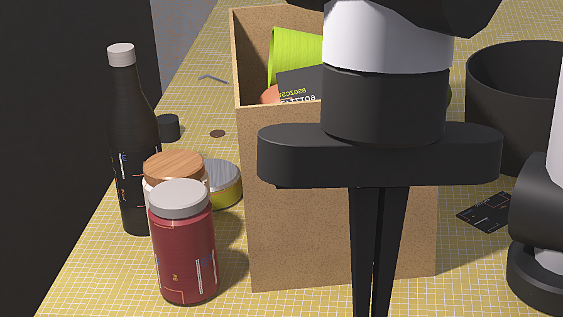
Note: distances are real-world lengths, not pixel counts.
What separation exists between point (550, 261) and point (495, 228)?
0.142 metres

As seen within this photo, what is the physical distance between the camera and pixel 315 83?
0.933 metres

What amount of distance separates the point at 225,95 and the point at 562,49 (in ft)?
1.699

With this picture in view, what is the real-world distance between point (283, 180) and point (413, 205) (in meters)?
0.440

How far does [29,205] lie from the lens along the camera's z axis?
65.67 inches

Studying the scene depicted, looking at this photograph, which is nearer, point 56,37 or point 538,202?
point 538,202

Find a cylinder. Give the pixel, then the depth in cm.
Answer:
(169, 127), 125.3 cm

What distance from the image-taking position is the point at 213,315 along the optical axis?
911 millimetres

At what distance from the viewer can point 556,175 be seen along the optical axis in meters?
0.849

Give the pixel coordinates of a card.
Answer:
[488, 213]

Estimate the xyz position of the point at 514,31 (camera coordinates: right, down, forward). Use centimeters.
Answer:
(42.1, -22.9, 157.5)

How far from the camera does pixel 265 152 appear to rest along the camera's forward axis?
1.612 feet

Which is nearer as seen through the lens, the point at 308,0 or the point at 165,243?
the point at 308,0

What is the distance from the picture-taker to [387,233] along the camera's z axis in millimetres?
522

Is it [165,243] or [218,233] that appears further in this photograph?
[218,233]

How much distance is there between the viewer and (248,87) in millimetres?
1148

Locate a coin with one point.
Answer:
[217,133]

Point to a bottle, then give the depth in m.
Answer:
(130,137), 0.987 m

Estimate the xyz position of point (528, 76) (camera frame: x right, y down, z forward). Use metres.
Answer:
(0.354, -0.118, 1.250)

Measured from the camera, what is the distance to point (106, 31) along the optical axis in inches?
82.34

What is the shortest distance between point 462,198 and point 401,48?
65.5cm
